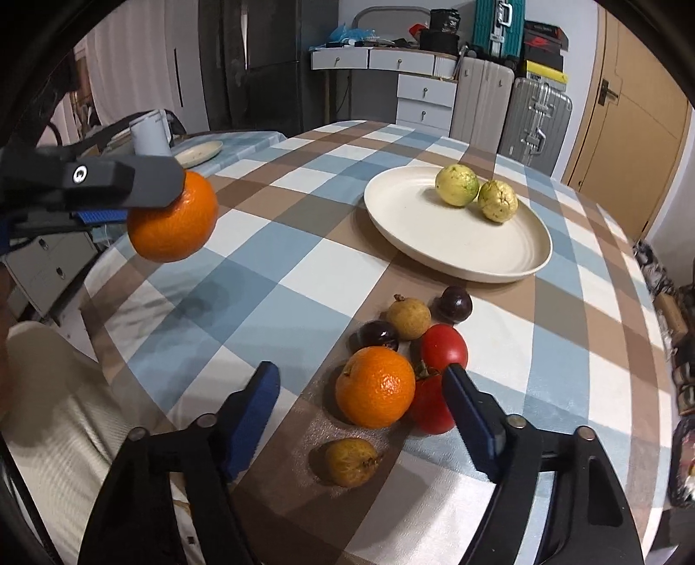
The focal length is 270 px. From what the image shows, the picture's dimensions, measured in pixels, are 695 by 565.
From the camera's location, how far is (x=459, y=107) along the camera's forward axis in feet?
4.154

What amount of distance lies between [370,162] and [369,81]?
2305 mm

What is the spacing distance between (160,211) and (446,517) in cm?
19.9

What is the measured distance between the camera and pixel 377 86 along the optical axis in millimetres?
1837

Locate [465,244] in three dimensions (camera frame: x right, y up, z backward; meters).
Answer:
(0.106, 0.056, -0.248)

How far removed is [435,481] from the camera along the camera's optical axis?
0.119 metres

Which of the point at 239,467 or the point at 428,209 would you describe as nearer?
the point at 239,467

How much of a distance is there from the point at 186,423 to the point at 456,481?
0.549ft

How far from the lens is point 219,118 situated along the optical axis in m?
2.327

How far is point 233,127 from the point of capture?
2.323 m

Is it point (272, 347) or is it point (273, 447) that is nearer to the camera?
point (273, 447)

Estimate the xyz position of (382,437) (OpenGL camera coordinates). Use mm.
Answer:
(13, -78, -137)

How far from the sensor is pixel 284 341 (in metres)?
0.175

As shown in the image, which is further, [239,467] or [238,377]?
[238,377]

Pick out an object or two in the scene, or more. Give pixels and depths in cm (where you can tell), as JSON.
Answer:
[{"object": "small plate", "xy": [197, 152], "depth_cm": 75.3}, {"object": "white cup", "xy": [149, 133]}]

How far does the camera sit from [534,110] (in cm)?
101.7

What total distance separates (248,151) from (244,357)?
2.872 ft

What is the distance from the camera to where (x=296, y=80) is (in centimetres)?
161.0
